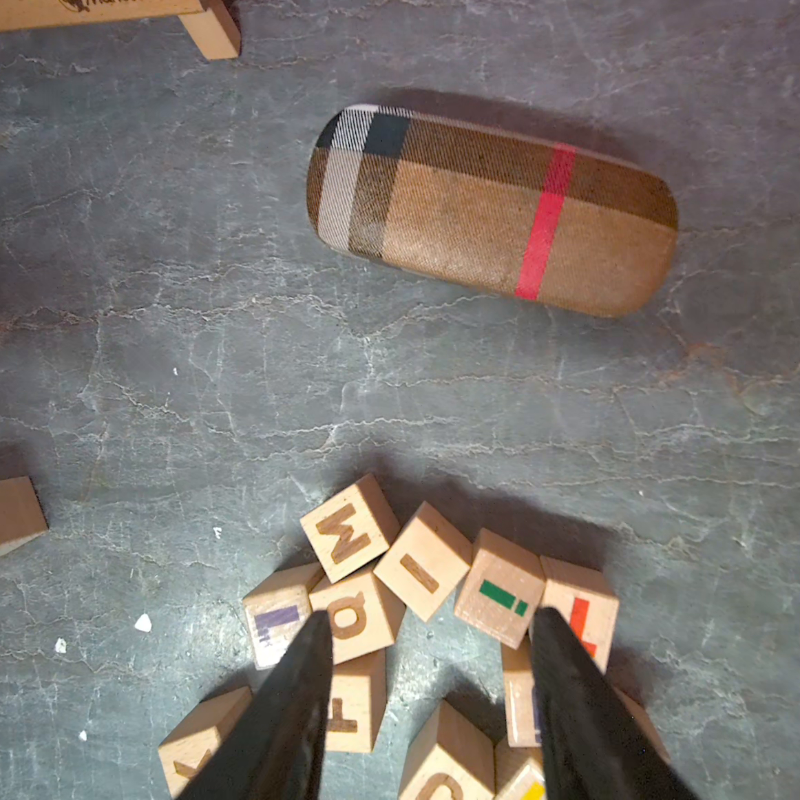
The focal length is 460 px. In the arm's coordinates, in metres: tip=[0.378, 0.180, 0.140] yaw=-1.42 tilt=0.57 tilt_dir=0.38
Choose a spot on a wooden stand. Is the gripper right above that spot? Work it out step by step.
Wooden stand: pixel (12, 10)
Spot straight below the gripper: (469, 517)
Error right in the picture ≈ -0.199 m
Error up in the picture ≈ 0.210 m
Picture right, in the arm's axes = (cos(yaw), sin(yaw)) = (cos(-1.42), sin(-1.42)) = (0.150, -0.989)
Picture up, in the arm's axes = (-sin(yaw), cos(yaw)) = (0.989, 0.150)
Move = error right × picture right + error up × picture up = -0.199 × (0.150, -0.989) + 0.210 × (0.989, 0.150) = (0.178, 0.228) m
New position = tip + move = (0.378, 0.180) + (0.178, 0.228) = (0.556, 0.408) m
Distance to move = √(0.178² + 0.228²) = 0.289 m
Lined up (within 0.02 m)? 0.289 ≥ 0.02, so no
